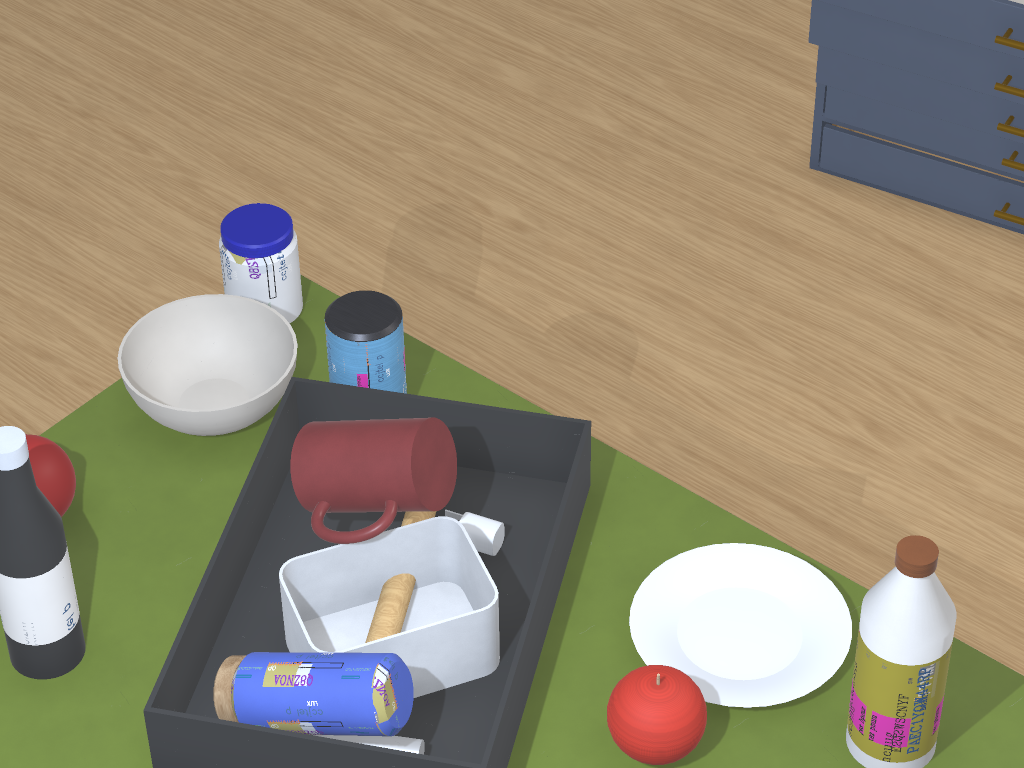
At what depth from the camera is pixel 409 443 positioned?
1.93 m

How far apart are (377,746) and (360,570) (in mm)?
209

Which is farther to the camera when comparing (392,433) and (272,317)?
(272,317)

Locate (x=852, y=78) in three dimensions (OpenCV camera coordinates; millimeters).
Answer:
(518, -465, 3762)

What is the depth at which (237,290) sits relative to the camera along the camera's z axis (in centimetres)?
222.8

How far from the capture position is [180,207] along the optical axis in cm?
393.4

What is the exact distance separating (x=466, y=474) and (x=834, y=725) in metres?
0.40

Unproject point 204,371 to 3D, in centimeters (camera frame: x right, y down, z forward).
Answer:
(-27.5, -1.1, 221.2)

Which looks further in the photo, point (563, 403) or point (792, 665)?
point (563, 403)

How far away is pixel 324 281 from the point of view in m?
3.79

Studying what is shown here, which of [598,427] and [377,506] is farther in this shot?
[598,427]

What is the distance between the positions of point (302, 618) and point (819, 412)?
169.8cm

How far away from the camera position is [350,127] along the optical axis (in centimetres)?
409.0

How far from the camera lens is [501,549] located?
2047 mm

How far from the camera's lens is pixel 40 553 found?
186.2 cm

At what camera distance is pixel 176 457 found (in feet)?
7.01

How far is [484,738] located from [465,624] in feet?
0.29
